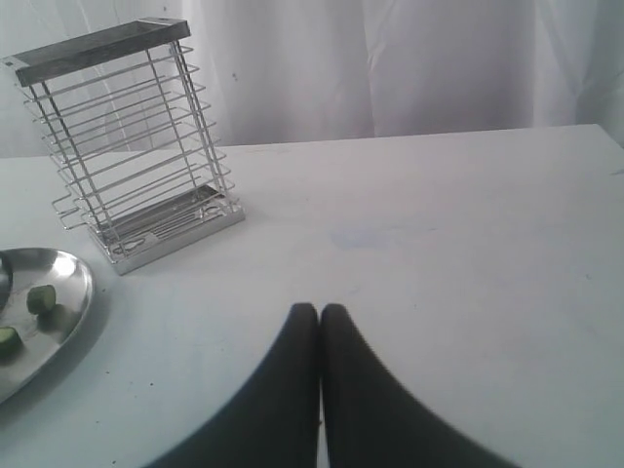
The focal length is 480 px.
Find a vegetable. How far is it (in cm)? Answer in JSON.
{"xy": [42, 296], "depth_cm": 42.4}
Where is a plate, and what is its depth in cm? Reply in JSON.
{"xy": [37, 267], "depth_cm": 50.2}
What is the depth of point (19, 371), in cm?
37.3
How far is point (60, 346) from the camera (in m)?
0.37
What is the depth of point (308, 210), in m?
0.54
